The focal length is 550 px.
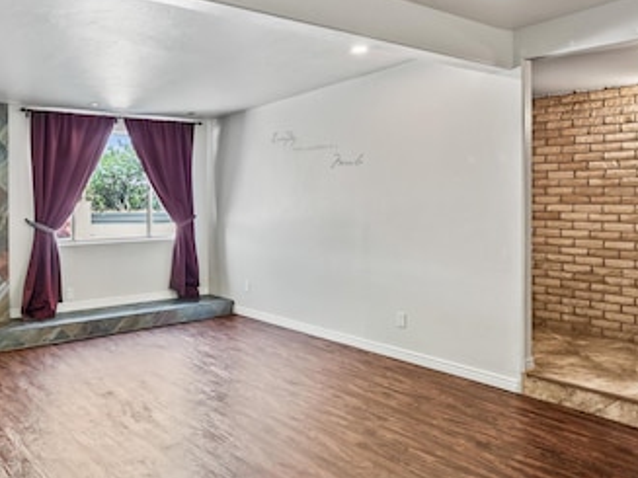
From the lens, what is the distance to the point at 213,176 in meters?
6.74

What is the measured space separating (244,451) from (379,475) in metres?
0.70

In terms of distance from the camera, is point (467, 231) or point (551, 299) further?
point (551, 299)

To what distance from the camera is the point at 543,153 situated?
18.4ft

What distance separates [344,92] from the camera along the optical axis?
510cm

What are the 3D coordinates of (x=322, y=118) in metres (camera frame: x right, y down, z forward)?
(0.01, -1.19, 5.32)

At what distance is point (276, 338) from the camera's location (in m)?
5.45

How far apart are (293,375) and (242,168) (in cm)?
279

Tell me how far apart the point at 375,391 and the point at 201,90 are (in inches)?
118

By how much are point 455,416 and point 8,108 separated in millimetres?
4852

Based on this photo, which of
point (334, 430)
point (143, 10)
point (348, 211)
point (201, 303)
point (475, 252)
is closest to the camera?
point (143, 10)

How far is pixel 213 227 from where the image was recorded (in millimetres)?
6815

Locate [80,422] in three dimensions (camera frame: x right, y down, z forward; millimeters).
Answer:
(-1486, 1137, 3278)

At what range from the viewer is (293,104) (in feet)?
18.5

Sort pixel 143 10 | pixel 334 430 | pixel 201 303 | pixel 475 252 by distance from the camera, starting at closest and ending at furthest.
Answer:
pixel 143 10
pixel 334 430
pixel 475 252
pixel 201 303

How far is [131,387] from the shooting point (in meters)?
3.93

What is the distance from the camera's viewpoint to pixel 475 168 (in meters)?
4.23

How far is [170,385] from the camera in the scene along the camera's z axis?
13.1 feet

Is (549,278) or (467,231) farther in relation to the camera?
(549,278)

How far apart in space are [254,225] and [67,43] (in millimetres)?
3286

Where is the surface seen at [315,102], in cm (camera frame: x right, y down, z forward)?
(-7, -136, 539)

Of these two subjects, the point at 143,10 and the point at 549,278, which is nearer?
the point at 143,10

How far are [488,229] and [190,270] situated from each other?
366 cm
